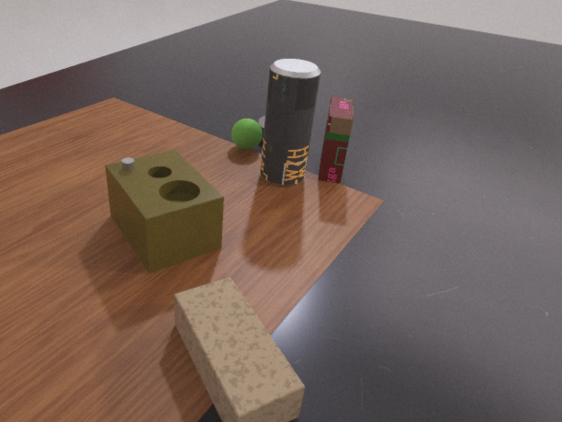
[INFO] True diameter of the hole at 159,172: 2.2 cm
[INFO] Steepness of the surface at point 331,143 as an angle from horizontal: 90 degrees
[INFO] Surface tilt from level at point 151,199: 0 degrees
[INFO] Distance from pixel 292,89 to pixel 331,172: 12.1 cm
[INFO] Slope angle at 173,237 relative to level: 90 degrees
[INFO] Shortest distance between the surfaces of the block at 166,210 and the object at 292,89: 10.3 cm
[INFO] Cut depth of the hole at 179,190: 1.3 cm
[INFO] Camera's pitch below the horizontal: 34 degrees
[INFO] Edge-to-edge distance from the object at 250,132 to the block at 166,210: 12.6 cm
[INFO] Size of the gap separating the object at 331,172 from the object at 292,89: 1.6 cm
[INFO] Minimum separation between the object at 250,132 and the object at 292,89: 3.5 cm
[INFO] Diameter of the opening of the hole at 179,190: 3.5 cm
